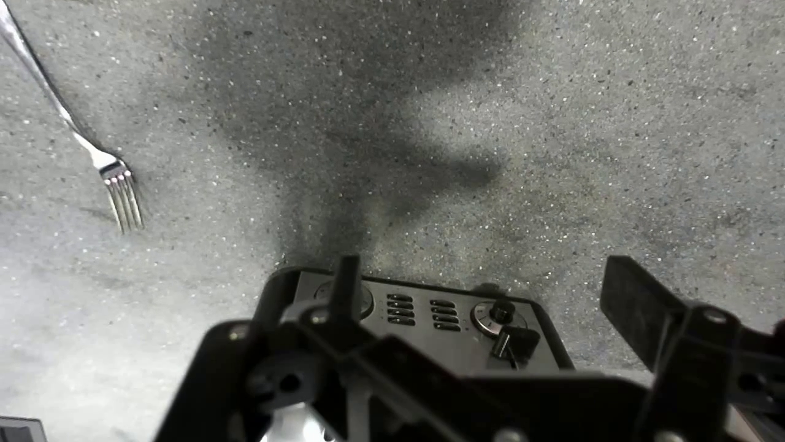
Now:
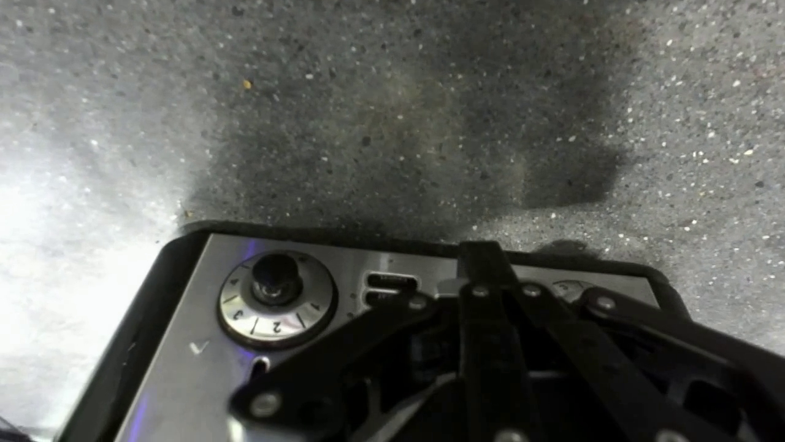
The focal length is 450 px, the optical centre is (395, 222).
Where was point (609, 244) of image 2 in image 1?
[510, 286]
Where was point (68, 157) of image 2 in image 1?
[233, 227]
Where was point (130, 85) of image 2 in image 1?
[284, 193]
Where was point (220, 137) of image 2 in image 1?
[319, 219]
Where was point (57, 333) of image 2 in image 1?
[155, 353]
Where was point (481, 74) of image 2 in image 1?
[445, 196]
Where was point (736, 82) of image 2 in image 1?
[551, 205]
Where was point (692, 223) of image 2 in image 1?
[549, 274]
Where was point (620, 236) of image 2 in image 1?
[515, 281]
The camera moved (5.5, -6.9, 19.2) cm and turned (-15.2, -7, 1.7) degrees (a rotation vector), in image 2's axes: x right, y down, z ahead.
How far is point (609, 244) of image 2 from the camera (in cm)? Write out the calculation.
Same point in image 1: (510, 286)
Lens distortion: small
Corrected for the turn = (510, 286) rotated by (15.2, 7, -1.7) degrees = (571, 161)
Disparity in y = 161 - 244 = -83 px
Pixels from centre = 161 - 222 = -61 px
Depth = (focal length * move down - pixels from centre * move ahead) / disparity = (450 * (-6.9) - (-61) * 19.2) / (-83) = (-3105 - (-1171.2)) / (-83) = -1933.8 / (-83) = 23.3 cm
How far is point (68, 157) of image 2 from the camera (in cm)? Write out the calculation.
Same point in image 1: (233, 227)
Lens distortion: small
Corrected for the turn = (233, 227) rotated by (15.2, 7, -1.7) degrees = (288, 111)
Disparity in x = 288 - 68 = 220 px
Pixels from centre = 288 - 395 = -107 px
Depth = (focal length * move right - pixels from centre * move ahead) / disparity = (450 * 5.5 - (-107) * 19.2) / 220 = (2475 - (-2054.4)) / 220 = 4529.4 / 220 = 20.6 cm
